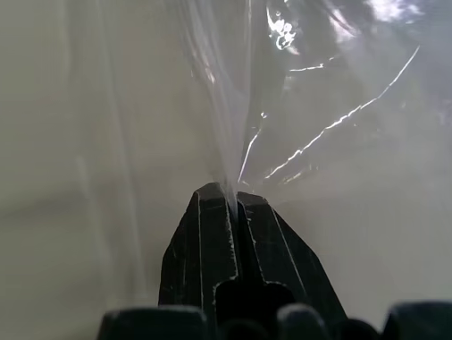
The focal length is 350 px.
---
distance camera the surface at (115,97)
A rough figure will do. The surface at (115,97) sits about 0.12 m away.
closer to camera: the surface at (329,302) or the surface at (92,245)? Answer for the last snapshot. Looks like the surface at (329,302).
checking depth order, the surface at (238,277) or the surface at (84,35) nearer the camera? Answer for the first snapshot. I'd say the surface at (238,277).
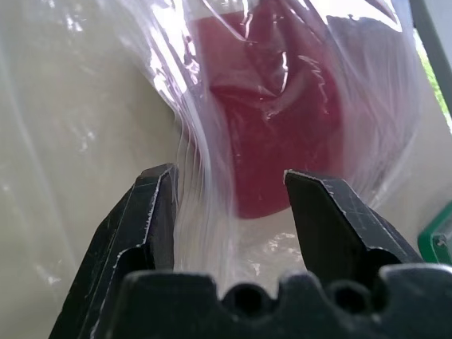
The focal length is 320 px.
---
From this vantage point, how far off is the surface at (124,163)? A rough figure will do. The camera is 0.16 m from the surface at (124,163).
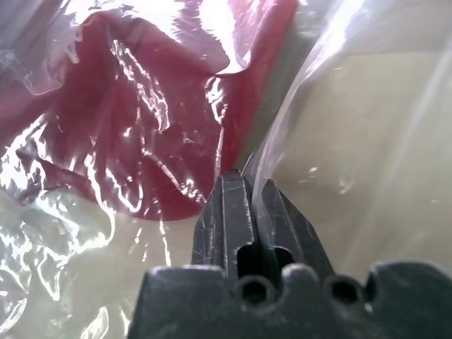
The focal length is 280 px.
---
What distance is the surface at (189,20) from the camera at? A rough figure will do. Around 0.13 m.
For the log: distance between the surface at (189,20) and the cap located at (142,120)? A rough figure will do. About 0.05 m.
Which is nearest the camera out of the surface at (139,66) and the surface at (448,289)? Looks like the surface at (448,289).
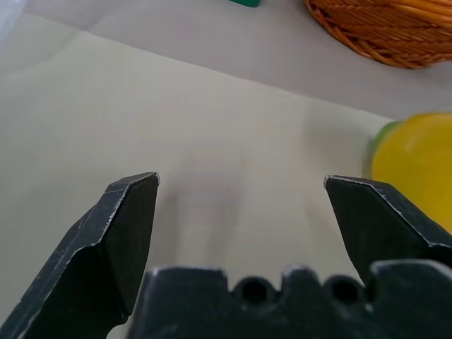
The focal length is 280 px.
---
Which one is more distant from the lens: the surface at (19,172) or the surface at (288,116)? The surface at (288,116) lies farther out.
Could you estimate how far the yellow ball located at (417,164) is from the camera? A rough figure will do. The depth is 0.12 m.
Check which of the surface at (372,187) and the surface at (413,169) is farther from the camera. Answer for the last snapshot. The surface at (413,169), it's more distant.
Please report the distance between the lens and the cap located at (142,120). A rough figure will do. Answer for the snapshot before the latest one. Somewhere near 0.12 m.
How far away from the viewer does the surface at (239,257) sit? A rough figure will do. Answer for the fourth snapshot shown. Its depth is about 0.11 m.
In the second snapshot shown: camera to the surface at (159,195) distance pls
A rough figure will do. The camera is 0.08 m from the surface at (159,195).
